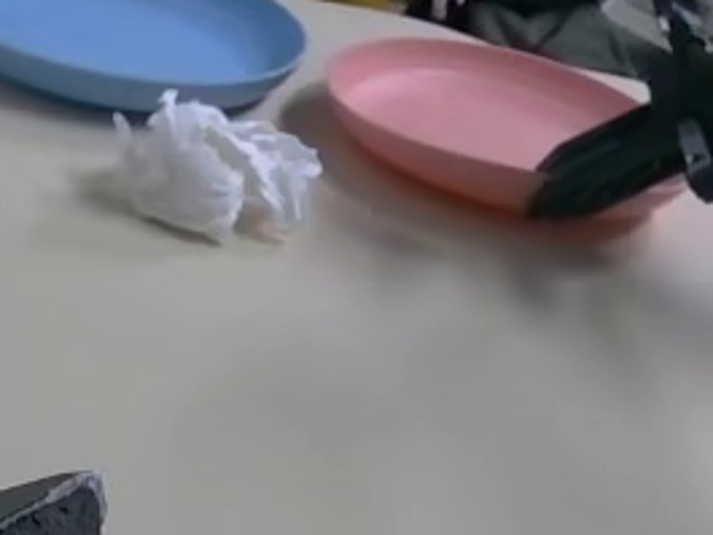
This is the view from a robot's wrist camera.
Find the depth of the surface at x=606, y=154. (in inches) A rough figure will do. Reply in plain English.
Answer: The surface at x=606, y=154 lies at roughly 18 in from the camera.
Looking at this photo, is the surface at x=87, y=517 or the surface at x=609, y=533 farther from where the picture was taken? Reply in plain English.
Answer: Of the surface at x=87, y=517 and the surface at x=609, y=533, the more remote from the camera is the surface at x=609, y=533.
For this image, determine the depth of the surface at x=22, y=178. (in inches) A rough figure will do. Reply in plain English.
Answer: Judging by eye, the surface at x=22, y=178 is 17 in from the camera.
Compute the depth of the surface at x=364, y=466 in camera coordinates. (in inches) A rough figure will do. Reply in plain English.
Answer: Measured from the camera, the surface at x=364, y=466 is 13 in away.
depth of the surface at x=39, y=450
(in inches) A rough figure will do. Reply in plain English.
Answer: In this image, the depth of the surface at x=39, y=450 is roughly 12 in.
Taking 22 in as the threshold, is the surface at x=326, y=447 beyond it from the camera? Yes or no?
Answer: No
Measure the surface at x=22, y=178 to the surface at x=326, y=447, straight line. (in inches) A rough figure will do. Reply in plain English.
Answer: In the real scene, the surface at x=22, y=178 and the surface at x=326, y=447 are separated by 8 in, point to point.
